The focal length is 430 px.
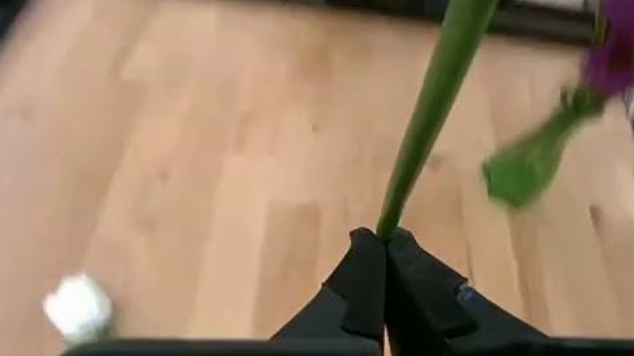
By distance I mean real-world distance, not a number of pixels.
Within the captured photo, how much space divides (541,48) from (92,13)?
21.90 inches

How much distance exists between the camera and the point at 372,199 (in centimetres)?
40.9

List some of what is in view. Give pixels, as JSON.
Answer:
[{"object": "single green stem", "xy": [446, 74]}]

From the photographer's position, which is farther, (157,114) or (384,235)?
(157,114)

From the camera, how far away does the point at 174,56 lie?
48.1cm

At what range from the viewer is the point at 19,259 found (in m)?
0.352

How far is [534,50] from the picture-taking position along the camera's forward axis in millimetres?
546

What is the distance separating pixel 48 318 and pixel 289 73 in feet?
1.053

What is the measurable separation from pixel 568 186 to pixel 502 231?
0.340 ft

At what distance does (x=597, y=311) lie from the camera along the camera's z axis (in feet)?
1.210

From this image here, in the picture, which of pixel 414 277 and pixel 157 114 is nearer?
pixel 414 277

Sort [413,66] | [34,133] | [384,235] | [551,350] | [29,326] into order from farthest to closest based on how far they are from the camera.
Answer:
[413,66], [34,133], [29,326], [384,235], [551,350]

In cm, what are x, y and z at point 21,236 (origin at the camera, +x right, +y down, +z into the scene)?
(-24.2, 4.8, 36.2)

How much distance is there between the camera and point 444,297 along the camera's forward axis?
0.069 m

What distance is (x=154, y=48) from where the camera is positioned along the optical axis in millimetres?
484

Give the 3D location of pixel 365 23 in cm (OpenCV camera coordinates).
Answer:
(6.3, -19.7, 54.0)

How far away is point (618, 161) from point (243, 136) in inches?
16.48

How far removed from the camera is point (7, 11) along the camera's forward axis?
18.64 inches
